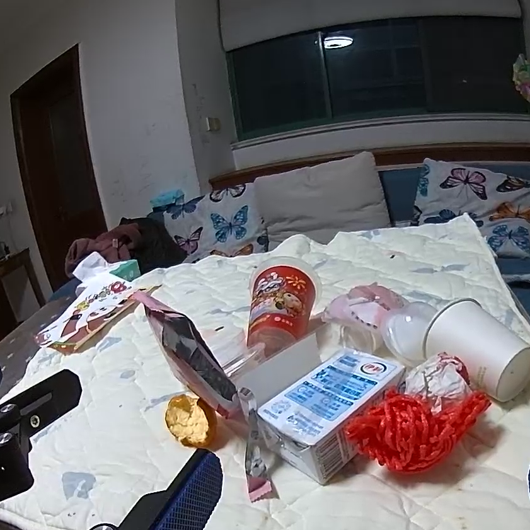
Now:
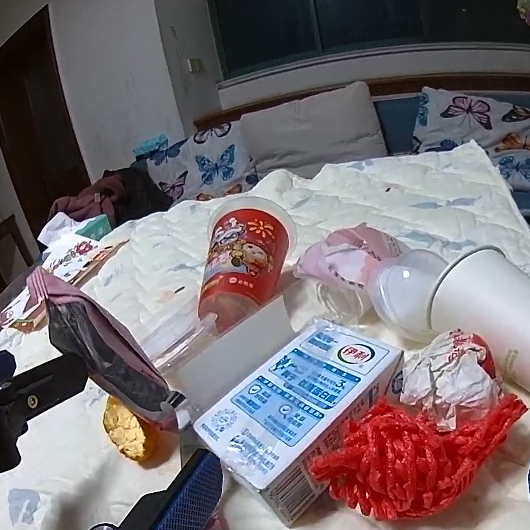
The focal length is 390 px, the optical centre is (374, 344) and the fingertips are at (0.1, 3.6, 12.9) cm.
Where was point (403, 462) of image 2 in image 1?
[407, 424]
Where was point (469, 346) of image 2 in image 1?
[451, 360]
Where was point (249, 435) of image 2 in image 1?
[301, 415]
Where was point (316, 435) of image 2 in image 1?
[348, 414]
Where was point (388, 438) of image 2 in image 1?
[397, 410]
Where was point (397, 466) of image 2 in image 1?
[403, 426]
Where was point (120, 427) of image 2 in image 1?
[178, 424]
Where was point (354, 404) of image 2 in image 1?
[373, 397]
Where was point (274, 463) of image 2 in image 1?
[320, 430]
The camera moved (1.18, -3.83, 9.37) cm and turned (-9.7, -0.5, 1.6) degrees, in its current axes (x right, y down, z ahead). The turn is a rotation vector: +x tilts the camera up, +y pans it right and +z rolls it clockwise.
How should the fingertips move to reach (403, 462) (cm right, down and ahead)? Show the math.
In image 1: (407, 424)
Lens distortion: small
Corrected for the turn = (407, 424) rotated by (9.7, 0.5, -1.6) degrees = (411, 356)
Shift in y = 356 − 462 = -106 px
Pixels from centre = 356 − 344 = 12 px
Depth = (focal length × move down − pixels from centre × move ahead) / shift = (390 × (-3.83) − 12 × 9.37) / (-106) = (-1493.7 − 112.44) / (-106) = -1606.14 / (-106) = 15.2 cm
Right of the camera ≈ 1.2 cm
Down from the camera ≈ 4.7 cm
From the fingertips = (right, down, depth) − fingertips = (1.2, 4.7, 15.2) − (0.1, 3.6, 12.9) = (1.1, 1.1, 2.3) cm
Between the fingers? no
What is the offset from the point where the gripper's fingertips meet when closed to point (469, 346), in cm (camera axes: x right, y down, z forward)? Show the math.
In image 1: (451, 360)
Lens distortion: small
Corrected for the turn = (451, 360) rotated by (9.7, 0.5, -1.6) degrees = (455, 291)
Shift in y = 291 − 346 = -55 px
Pixels from centre = 291 − 344 = -53 px
Depth = (focal length × move down − pixels from centre × move ahead) / shift = (390 × (-3.83) − (-53) × 9.37) / (-55) = (-1493.7 − (-496.61)) / (-55) = -997.09 / (-55) = 18.1 cm
Right of the camera = (x − centre x) × depth / focal length = (469 − 374) × 18.1 / 390 = 4.4 cm
Down from the camera = (y − centre y) × depth / focal length = (346 − 344) × 18.1 / 390 = 0.1 cm
From the fingertips = (right, down, depth) − fingertips = (4.4, 0.1, 18.1) − (0.1, 3.6, 12.9) = (4.3, -3.5, 5.2) cm
Between the fingers? no
